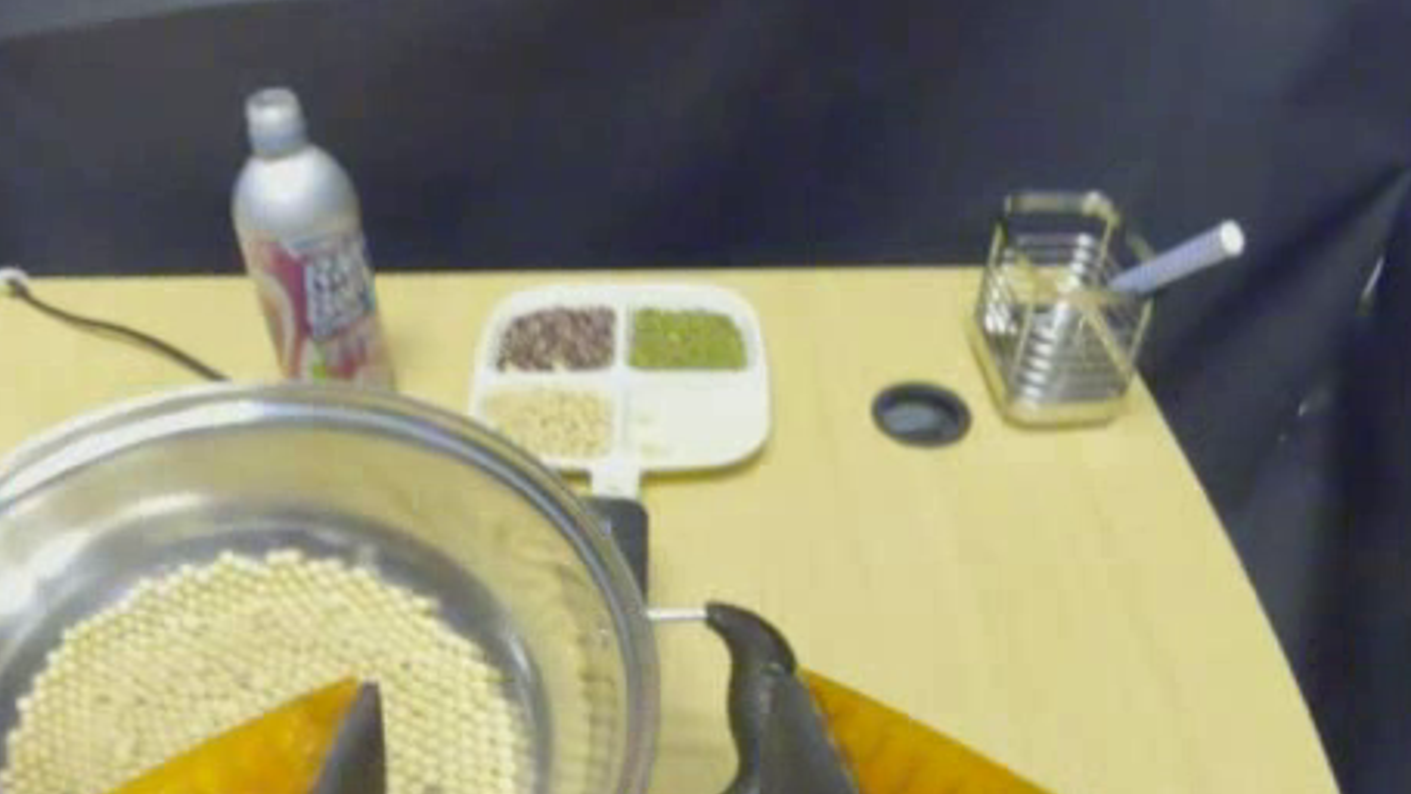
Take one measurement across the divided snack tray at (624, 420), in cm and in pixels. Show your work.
Actual size ~ 15.3 cm
Edges: (469, 390), (767, 390)
Apparent size = 767 - 469 = 298 px
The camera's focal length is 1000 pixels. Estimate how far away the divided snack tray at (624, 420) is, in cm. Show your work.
Depth = focal length * actual size / apparent size = 1000 * 15.3 / 298 = 51.3 cm
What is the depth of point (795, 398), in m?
0.51
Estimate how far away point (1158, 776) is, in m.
0.30
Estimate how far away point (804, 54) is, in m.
0.68
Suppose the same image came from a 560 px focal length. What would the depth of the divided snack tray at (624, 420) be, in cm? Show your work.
Depth = focal length * actual size / apparent size = 560 * 15.3 / 298 = 28.8 cm
